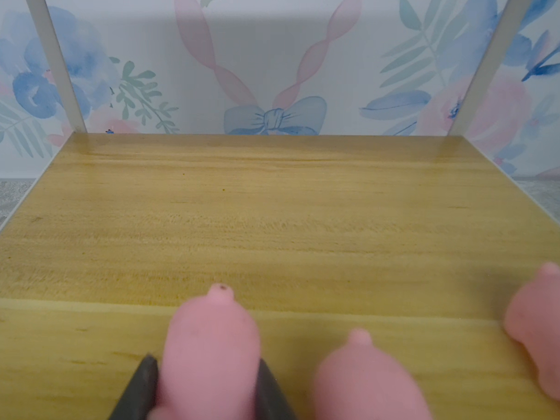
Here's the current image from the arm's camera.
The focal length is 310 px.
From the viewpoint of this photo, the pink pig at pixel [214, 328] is 3.2 inches away.
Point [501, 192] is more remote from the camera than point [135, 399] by 5.7 inches.
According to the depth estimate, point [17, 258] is 5.0 inches from the camera.
